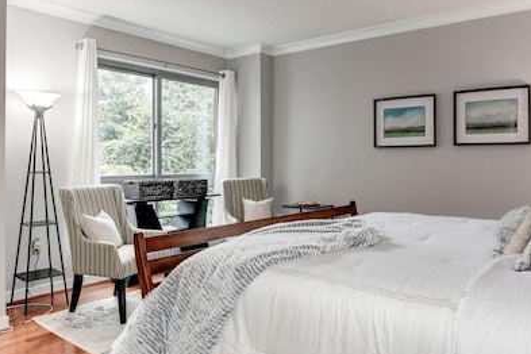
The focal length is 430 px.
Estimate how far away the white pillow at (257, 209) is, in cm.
462.9
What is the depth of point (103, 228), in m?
3.27
